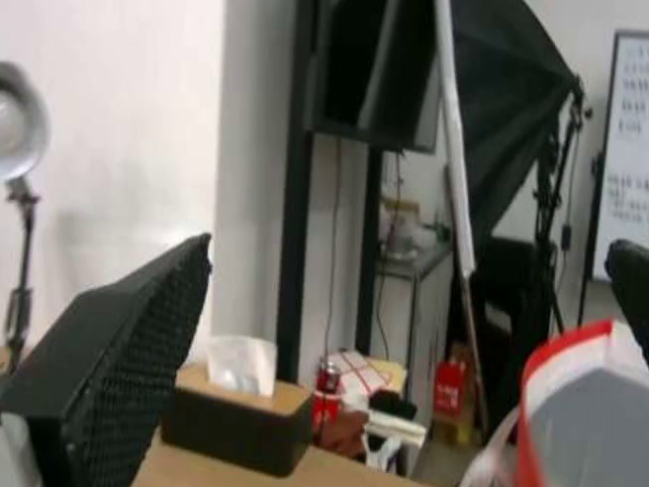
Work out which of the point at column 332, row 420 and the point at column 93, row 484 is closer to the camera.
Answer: The point at column 93, row 484
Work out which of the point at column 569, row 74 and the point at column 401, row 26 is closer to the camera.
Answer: The point at column 401, row 26
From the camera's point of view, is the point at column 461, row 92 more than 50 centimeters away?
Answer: Yes
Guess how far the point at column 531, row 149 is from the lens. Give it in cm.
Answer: Roughly 123.1 centimeters
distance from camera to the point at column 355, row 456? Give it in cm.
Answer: Roughly 108.1 centimeters
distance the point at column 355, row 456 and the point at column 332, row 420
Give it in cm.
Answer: Roughly 9.2 centimeters
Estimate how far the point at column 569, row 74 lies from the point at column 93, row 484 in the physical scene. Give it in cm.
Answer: Roughly 141.5 centimeters
